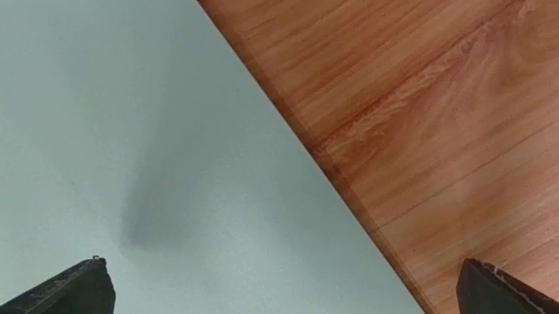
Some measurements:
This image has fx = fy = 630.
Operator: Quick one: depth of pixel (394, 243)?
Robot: approx. 15.2 centimeters
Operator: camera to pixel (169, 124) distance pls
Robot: approx. 15.1 centimeters
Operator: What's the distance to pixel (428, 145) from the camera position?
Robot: approx. 14.5 centimeters
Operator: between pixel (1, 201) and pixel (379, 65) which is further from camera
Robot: pixel (1, 201)
